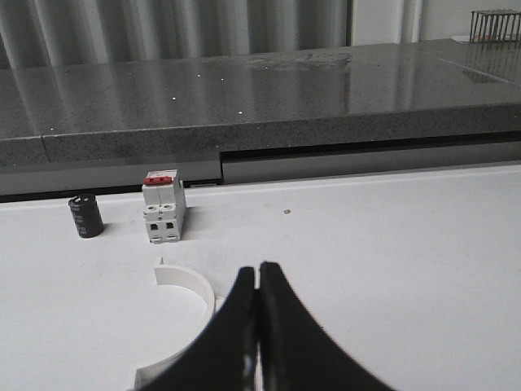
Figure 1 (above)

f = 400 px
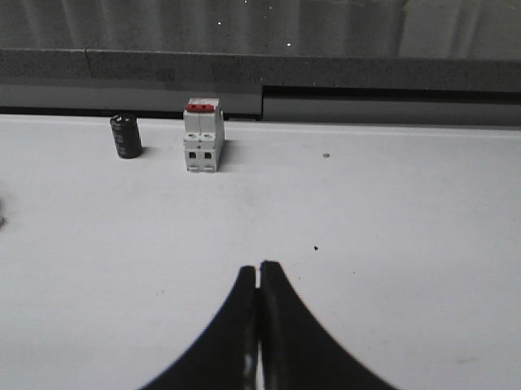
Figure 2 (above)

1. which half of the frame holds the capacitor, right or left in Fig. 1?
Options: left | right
left
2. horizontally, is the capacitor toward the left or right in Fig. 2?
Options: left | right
left
